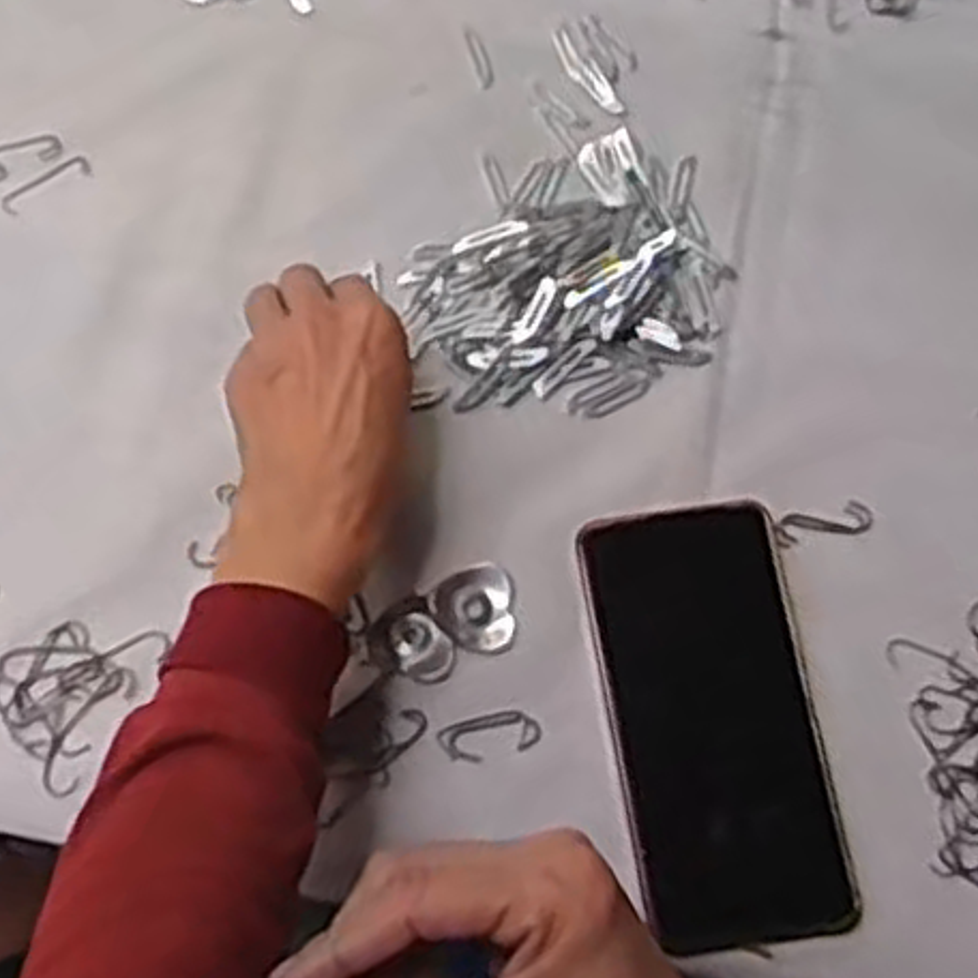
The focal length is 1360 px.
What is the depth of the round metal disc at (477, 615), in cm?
54.5
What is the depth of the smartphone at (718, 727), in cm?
53.4
